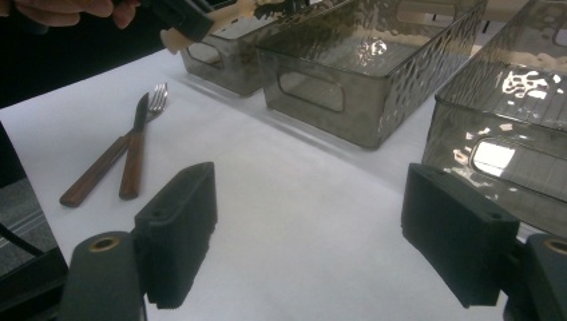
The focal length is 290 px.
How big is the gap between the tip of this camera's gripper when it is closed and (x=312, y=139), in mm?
193

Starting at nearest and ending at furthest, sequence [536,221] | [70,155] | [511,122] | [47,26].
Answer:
[511,122], [536,221], [47,26], [70,155]

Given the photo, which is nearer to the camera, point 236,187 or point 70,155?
point 236,187

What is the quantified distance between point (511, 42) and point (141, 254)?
1.352 ft

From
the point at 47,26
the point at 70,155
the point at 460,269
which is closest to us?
the point at 460,269

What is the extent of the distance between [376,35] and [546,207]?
1.217 ft

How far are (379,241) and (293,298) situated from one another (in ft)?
0.240

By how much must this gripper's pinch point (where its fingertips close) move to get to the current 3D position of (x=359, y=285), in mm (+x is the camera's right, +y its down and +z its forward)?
(40, 74, 74)

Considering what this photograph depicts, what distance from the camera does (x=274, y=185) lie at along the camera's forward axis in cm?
26.0

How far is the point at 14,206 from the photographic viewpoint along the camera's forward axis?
1201 mm

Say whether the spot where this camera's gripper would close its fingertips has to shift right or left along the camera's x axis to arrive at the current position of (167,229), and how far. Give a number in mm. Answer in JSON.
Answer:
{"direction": "left", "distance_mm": 35}

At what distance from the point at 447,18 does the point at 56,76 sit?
3.561 feet

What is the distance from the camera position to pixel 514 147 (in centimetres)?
17.9

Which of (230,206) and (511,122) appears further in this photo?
(230,206)

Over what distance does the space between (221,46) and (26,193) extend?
1.404 meters

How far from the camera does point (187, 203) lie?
7.6 centimetres

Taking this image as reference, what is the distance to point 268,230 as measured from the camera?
225 millimetres

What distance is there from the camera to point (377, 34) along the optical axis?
0.471 metres

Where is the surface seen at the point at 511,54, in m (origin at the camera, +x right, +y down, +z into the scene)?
(0.275, -0.128, 0.348)

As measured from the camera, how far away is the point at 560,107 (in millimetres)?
299

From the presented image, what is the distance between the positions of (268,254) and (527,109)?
1.018ft

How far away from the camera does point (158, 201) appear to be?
0.074 meters

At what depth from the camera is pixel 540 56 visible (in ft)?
1.133

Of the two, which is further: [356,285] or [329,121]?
[329,121]

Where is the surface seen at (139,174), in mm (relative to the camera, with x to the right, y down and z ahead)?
(-140, 14, 283)

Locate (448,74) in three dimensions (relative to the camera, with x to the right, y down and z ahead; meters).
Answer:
(0.204, -0.106, 0.355)

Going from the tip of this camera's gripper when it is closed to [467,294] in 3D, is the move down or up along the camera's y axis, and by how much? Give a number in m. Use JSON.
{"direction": "down", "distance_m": 0.026}
